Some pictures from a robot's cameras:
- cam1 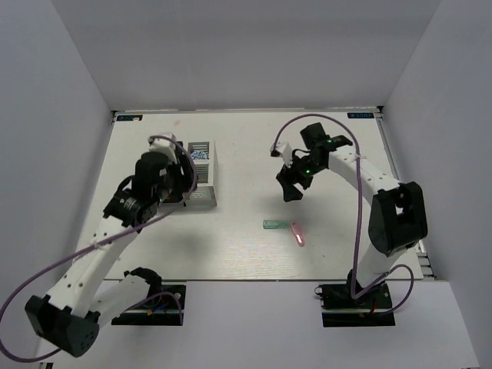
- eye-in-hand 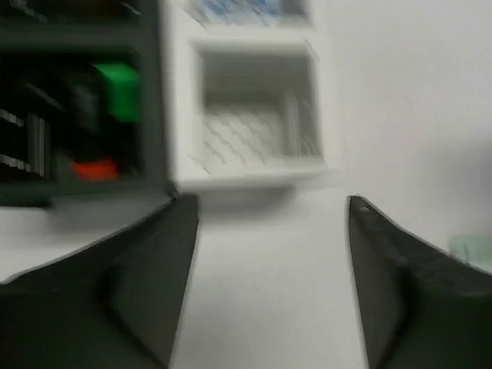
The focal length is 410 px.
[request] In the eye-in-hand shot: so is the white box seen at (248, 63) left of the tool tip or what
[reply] yes
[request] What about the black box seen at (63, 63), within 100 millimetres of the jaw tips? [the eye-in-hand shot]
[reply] no
